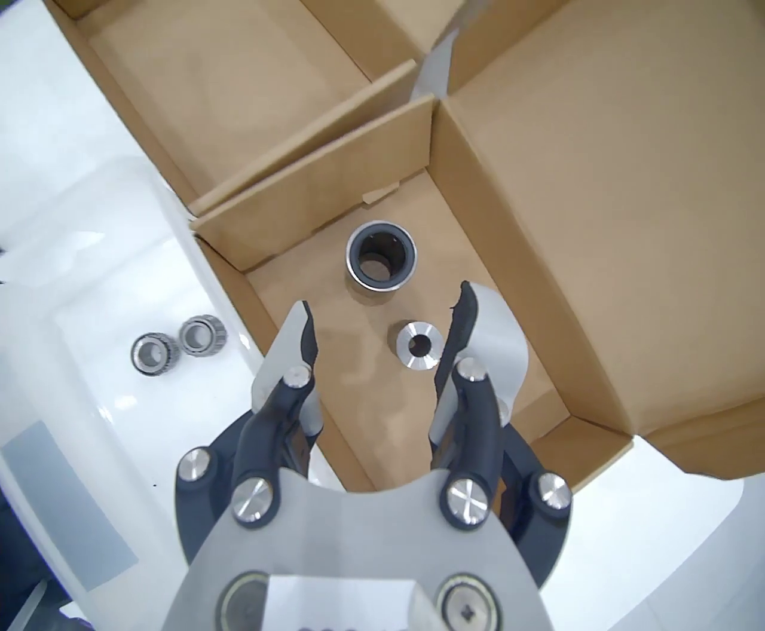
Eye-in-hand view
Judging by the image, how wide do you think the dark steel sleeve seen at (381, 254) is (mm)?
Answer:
49 millimeters
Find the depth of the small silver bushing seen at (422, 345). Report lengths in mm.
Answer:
It's about 222 millimeters away.
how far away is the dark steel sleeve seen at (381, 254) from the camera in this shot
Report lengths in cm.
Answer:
Roughly 24.3 centimeters.
